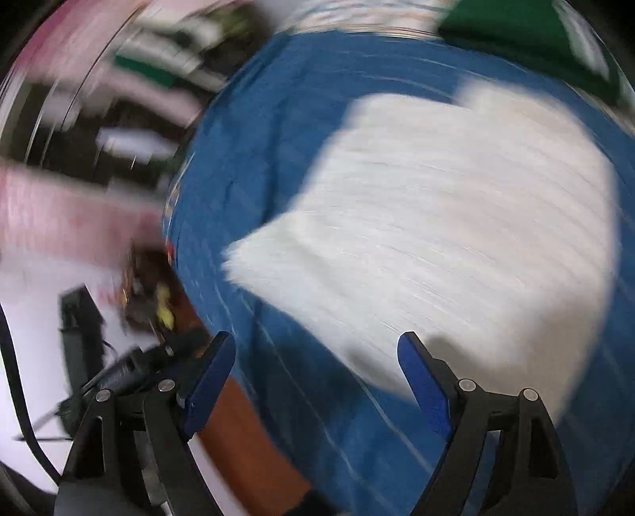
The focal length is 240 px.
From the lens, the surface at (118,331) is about 5 feet away.
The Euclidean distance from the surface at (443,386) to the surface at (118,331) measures 7 feet.
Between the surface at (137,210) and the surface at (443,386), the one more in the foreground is the surface at (443,386).
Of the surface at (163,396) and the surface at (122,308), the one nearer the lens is the surface at (163,396).
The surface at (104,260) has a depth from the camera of 5 feet.
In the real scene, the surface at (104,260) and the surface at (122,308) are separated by 2 feet, point to point.
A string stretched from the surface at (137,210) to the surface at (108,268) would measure 2 feet.
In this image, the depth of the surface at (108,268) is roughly 5 feet.
